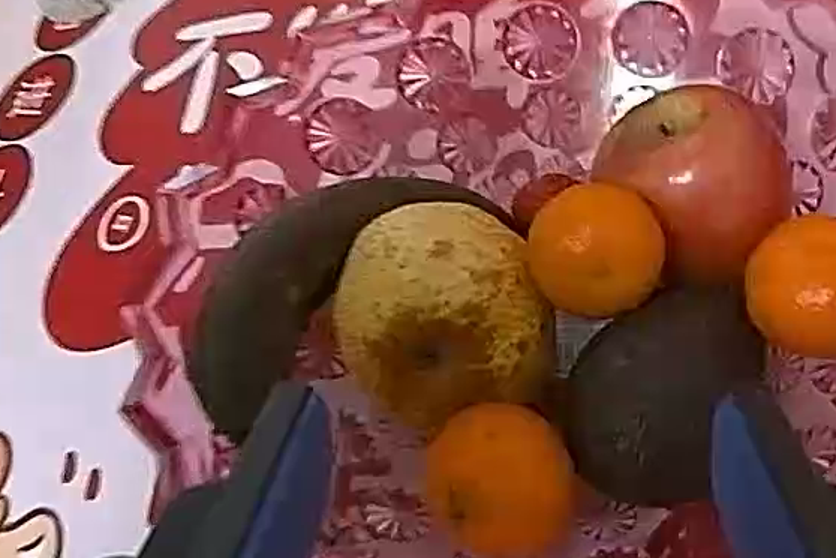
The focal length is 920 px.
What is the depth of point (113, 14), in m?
0.492
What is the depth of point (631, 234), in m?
0.258
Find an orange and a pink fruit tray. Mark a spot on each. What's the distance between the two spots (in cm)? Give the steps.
Orange: at (820, 281), depth ≈ 25.2 cm
Pink fruit tray: at (496, 71), depth ≈ 35.4 cm
Offset across the image ≈ 11.8 cm
Depth offset = 35.4 - 25.2 = 10.2 cm
Total distance = √(offset across the image² + depth offset²) = √(11.8² + 10.2²) = 15.6 cm
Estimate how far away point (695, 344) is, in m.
0.250
